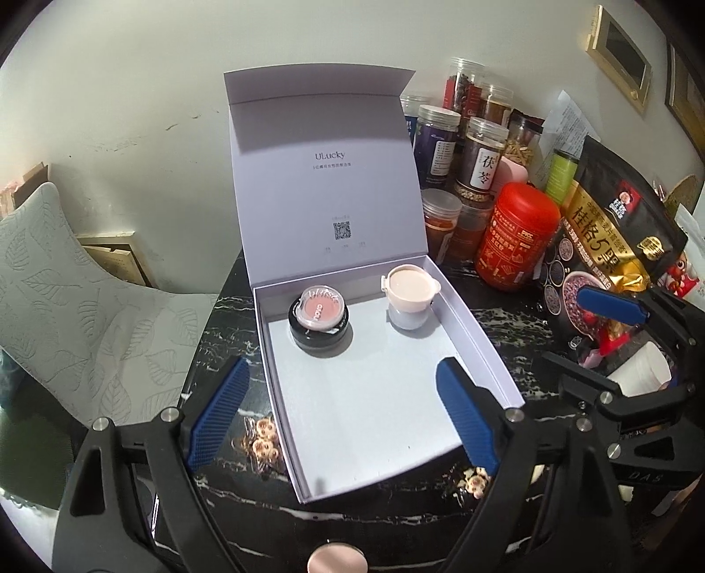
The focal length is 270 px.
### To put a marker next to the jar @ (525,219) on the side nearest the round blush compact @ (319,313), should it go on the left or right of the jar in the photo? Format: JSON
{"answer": "left"}

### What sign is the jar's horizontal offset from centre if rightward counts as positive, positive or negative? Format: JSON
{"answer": "positive"}

